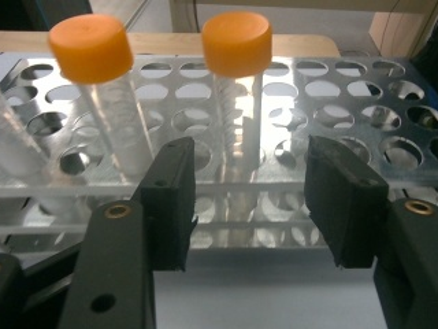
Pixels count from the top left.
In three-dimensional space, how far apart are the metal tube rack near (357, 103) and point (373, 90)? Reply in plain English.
Best guess: 2.3 cm.
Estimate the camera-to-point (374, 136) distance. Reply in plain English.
It's roughly 13.8 cm from the lens.
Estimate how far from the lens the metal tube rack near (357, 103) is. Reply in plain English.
I'd say 15.5 cm.
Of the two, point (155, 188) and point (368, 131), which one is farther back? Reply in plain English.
Looks like point (368, 131).
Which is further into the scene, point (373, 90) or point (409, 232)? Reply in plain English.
Farther: point (373, 90)
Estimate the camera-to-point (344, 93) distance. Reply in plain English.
Close to 16.1 cm.
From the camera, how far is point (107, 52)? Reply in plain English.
About 8.1 cm.
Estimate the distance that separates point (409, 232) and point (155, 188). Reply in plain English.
Looks like 5.9 cm.
